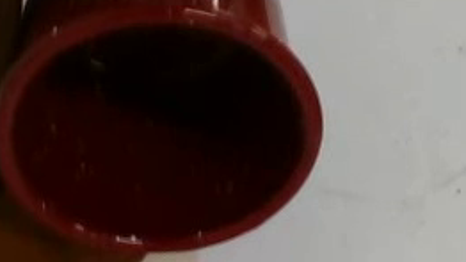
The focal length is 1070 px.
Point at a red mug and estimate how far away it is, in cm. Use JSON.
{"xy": [157, 113], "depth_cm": 39.7}
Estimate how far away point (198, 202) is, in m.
0.364
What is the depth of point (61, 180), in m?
0.353
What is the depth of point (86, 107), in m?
0.385
